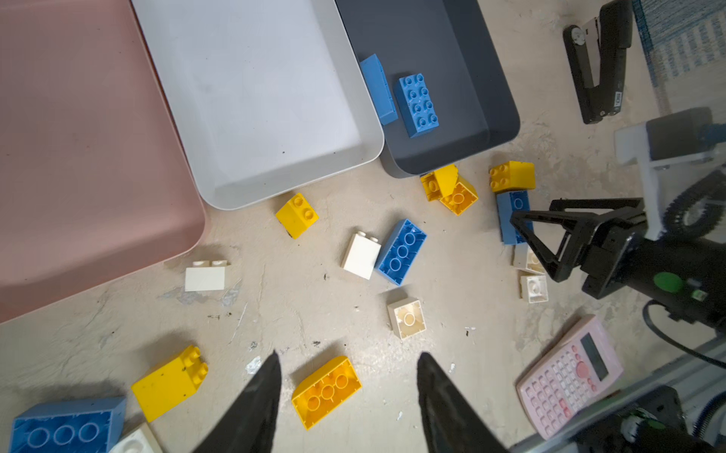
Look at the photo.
If a gripper meant to grasp the leftmost of the pink calculator or the studded blue brick at pixel (419, 117) in the image slipped onto the other one, which did it end up grasping?
[A] the studded blue brick
[B] the pink calculator
B
If this photo were rotated 90 degrees counterclockwise, would the pink calculator be below or above the studded blue brick at pixel (419, 117)?
[A] above
[B] below
A
